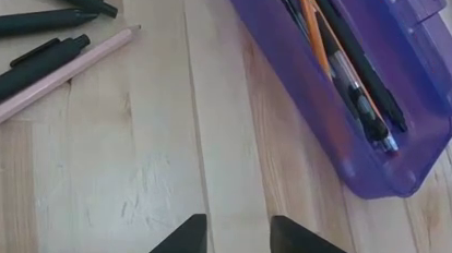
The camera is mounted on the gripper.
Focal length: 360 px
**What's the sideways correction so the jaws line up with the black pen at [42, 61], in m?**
left: 0.095 m

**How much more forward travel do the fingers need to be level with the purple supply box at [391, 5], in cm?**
24.9 cm

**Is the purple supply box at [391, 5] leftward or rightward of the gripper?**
right

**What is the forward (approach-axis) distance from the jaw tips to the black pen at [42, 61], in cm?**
9.2 cm

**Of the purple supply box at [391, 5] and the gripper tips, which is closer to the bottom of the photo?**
the gripper tips

